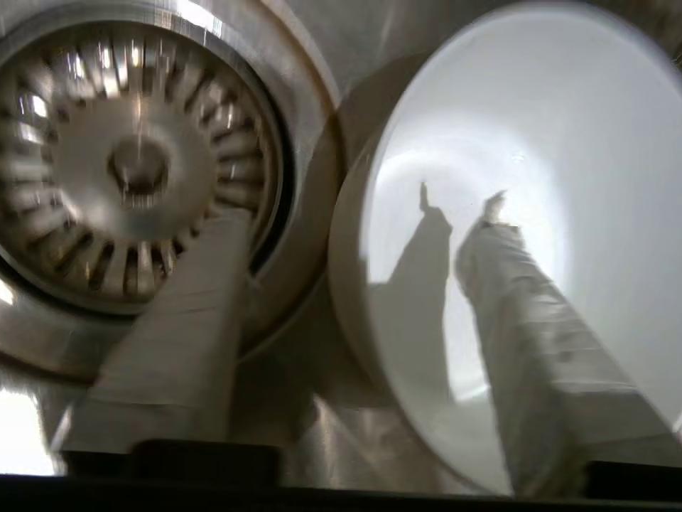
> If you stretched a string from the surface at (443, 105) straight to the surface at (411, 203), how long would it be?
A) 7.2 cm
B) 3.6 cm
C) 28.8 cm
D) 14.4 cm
B)
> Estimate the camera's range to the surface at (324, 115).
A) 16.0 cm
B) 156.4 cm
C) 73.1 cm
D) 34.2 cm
A)
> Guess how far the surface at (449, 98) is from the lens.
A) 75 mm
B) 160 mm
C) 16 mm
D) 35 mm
B)
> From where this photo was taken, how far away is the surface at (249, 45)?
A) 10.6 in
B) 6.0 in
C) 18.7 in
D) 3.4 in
B)
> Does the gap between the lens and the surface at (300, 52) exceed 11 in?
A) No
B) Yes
A)
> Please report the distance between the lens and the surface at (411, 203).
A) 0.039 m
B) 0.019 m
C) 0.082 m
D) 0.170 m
D)
